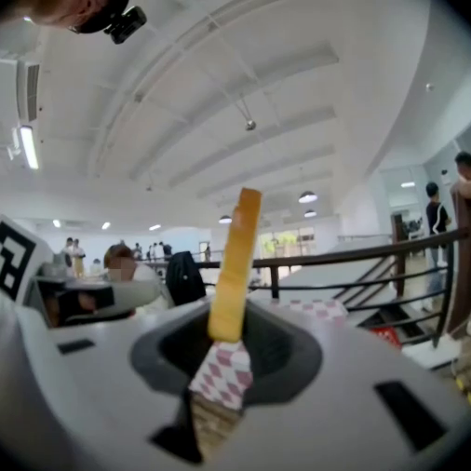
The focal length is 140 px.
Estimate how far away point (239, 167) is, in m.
3.968
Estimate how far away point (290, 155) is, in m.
3.432
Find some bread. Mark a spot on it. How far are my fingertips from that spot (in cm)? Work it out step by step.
Where the fingertips would meet: at (217, 301), depth ≈ 10.7 cm
Bread: at (237, 252), depth ≈ 10.0 cm
Forward = object depth − fingertip depth = 10.0 − 10.7 = -0.7 cm
Right of the fingertips ≈ 1.5 cm
Down from the fingertips ≈ -4.1 cm
Distance = √(forward² + right² + down²) = √((-0.7)² + 1.5² + (-4.1)²) = 4.4 cm
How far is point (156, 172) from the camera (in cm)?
367.9
